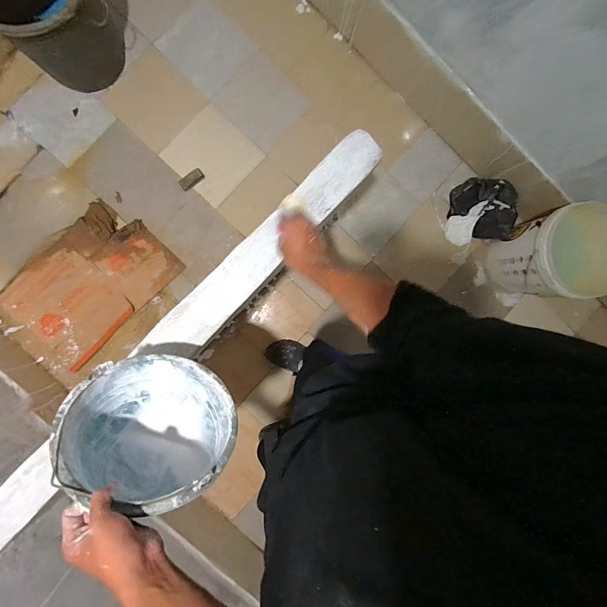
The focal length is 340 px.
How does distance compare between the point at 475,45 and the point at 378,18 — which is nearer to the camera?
the point at 475,45

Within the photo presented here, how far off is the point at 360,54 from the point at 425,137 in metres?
0.44

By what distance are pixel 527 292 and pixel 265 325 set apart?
1087mm

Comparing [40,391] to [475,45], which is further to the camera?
[40,391]

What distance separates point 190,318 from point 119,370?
193mm

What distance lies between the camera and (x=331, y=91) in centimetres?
146.7

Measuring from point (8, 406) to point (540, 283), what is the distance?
183.5 centimetres

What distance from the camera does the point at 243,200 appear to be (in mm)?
1356

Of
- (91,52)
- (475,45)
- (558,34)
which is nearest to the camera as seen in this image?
(558,34)

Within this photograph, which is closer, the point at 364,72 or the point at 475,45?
the point at 475,45

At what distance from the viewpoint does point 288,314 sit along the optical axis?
4.543 ft

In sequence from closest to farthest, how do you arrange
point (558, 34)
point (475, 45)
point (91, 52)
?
point (558, 34), point (475, 45), point (91, 52)

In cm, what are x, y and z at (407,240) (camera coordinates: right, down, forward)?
(44.1, -26.9, 142.8)

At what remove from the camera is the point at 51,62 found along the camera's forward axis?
1.24 meters

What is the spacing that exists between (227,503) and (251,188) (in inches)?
50.98

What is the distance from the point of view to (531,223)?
1.27 m

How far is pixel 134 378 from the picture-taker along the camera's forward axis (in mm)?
602

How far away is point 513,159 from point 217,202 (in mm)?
1168

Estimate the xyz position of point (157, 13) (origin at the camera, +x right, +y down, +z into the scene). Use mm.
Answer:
(-576, -1146, 1330)

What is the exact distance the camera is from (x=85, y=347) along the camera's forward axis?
4.226ft

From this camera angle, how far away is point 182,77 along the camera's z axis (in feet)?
4.50

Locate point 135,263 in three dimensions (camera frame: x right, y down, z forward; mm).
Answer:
(-652, -156, 1304)

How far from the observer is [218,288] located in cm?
74.5
